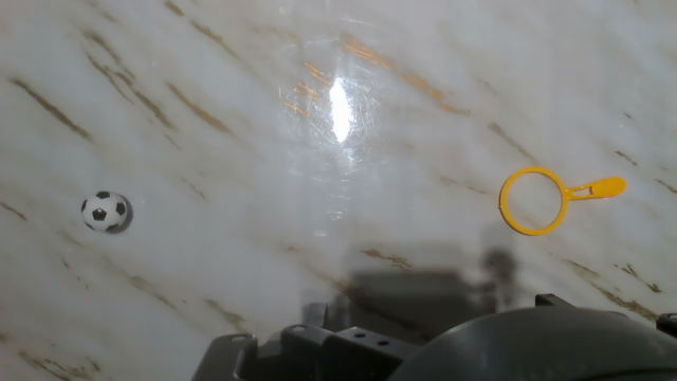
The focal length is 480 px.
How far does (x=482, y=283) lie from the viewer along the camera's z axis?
0.429 meters

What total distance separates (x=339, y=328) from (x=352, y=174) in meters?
0.139

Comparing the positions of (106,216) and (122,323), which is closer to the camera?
(106,216)

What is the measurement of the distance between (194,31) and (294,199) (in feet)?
0.569

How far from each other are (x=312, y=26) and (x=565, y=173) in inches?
10.20

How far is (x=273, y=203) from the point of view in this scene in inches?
16.86

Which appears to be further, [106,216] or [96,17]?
[96,17]

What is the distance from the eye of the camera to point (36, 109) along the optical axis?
1.398 feet

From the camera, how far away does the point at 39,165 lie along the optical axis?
42.6cm

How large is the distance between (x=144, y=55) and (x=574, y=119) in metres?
0.386

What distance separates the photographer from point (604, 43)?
0.424 metres

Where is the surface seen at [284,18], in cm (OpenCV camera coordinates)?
(-5.4, -15.4, 42.5)

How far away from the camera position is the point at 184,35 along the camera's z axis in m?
0.426

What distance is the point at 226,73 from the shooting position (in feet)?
1.399

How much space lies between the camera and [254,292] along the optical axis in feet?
1.410

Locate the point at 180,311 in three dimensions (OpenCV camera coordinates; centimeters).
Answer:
(-14.8, 10.7, 43.0)

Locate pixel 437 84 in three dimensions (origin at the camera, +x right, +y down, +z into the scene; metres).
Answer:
(0.082, -0.096, 0.426)

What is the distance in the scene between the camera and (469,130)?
0.426 meters

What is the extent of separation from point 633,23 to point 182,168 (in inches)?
16.50

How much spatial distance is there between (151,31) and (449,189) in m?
0.299

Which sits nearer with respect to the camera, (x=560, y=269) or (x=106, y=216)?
(x=106, y=216)
